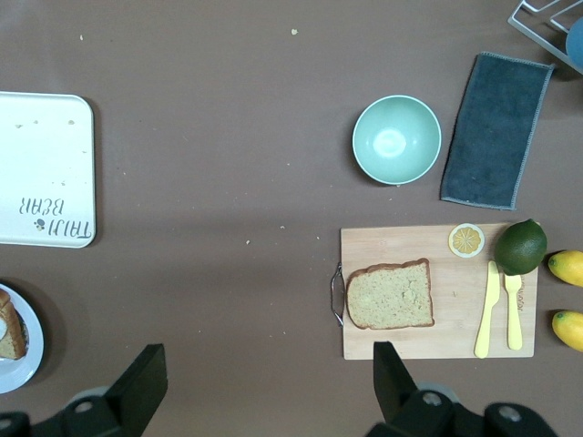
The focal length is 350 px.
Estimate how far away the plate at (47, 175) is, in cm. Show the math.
Real size: about 26.4 cm
Opposite edges: (47, 95), (47, 245)
Size in pixels = 245 - 95 = 150 px
Distance = focal length * real size / size in pixels = 350 * 26.4 / 150 = 61.6 cm
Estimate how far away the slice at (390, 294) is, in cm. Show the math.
Real size: about 14.0 cm
Opposite edges: (347, 299), (430, 291)
Size in pixels = sqrt((430 - 347)^2 + (299 - 291)^2) = 83 px
Distance = focal length * real size / size in pixels = 350 * 14.0 / 83 = 59.0 cm
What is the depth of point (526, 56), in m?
0.552
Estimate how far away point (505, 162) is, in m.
0.569
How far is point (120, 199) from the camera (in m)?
0.620
